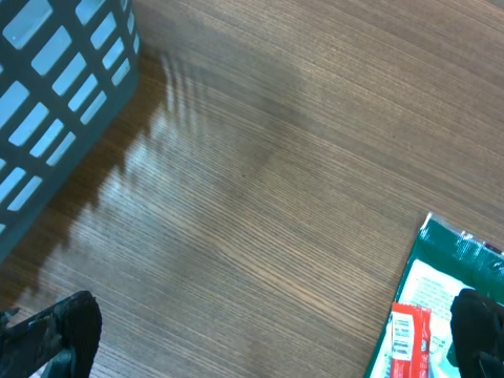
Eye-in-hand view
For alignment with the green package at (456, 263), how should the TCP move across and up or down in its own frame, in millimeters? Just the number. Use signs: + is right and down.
[+154, +113]
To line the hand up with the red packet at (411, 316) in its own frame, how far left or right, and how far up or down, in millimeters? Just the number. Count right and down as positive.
[+108, +142]
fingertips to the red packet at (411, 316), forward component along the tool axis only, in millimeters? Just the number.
132
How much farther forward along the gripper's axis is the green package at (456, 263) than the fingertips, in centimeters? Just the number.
16.5
